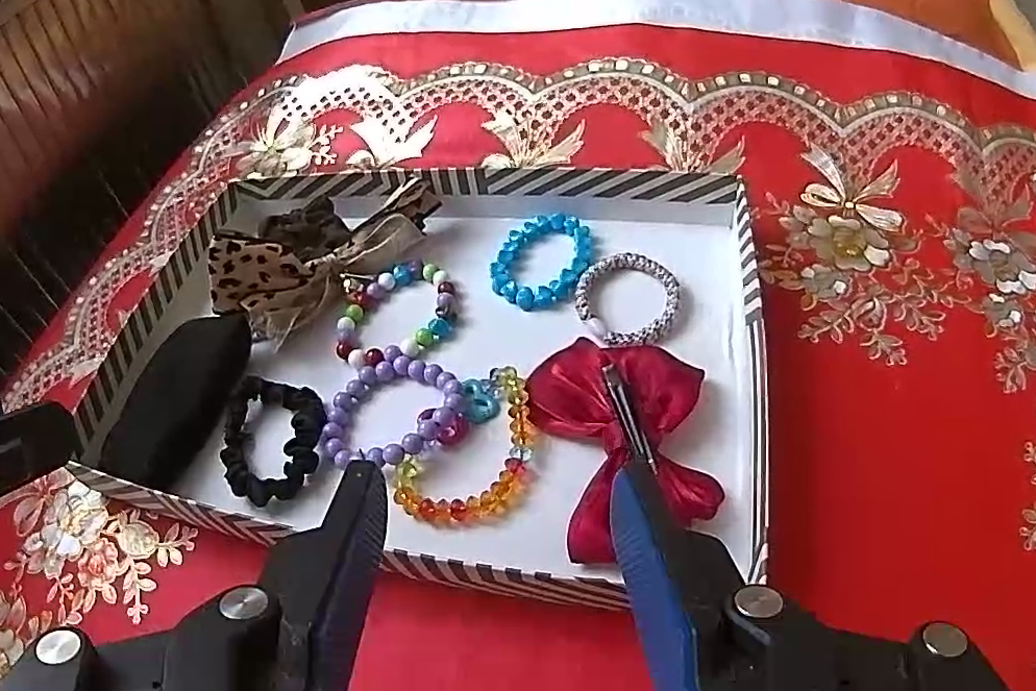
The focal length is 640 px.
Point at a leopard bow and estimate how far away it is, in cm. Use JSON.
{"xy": [265, 276], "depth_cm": 33.1}
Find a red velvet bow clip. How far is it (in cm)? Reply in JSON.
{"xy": [566, 389], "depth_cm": 28.2}
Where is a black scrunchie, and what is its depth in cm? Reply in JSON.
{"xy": [305, 408], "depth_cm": 30.4}
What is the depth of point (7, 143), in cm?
45.8
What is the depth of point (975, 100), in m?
0.35
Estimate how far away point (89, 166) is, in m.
0.56
